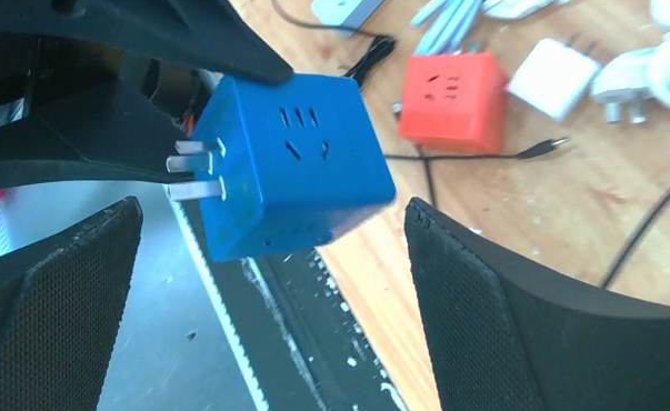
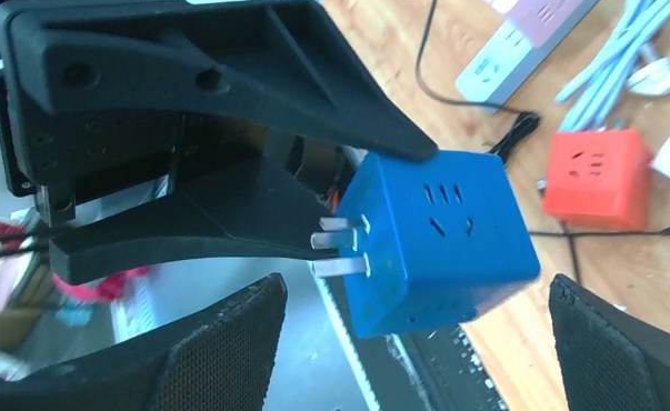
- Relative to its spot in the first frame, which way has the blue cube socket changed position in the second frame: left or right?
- Right.
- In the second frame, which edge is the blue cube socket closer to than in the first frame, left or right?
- Right.
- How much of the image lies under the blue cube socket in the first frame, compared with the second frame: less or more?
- More.
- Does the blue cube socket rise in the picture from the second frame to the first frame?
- Yes.
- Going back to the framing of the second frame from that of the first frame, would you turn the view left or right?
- Left.
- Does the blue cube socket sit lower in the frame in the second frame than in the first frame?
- Yes.
